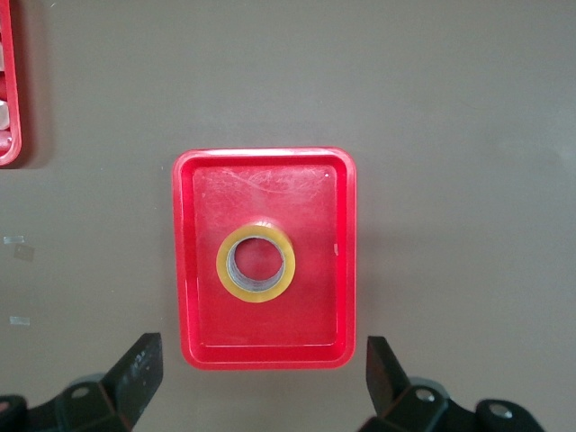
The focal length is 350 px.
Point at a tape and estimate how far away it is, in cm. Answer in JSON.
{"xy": [256, 295], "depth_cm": 49.7}
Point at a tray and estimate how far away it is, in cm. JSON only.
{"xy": [315, 315], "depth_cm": 54.9}
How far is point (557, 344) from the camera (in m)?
0.55
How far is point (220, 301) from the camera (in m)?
0.55
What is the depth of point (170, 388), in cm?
56.6
